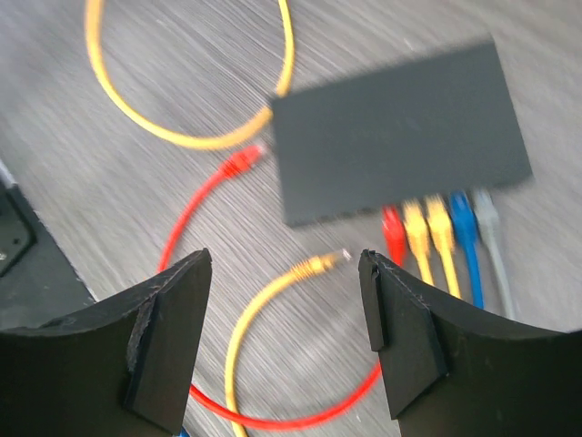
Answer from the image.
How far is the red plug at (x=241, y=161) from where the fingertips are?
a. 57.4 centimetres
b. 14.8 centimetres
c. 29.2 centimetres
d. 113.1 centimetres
b
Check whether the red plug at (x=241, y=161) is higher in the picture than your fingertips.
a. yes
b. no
a
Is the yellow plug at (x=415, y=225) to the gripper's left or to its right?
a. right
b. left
a
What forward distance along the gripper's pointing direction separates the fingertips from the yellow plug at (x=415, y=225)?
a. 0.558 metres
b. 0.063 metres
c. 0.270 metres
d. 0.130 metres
b
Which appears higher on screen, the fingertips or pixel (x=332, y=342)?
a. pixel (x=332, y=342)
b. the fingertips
b
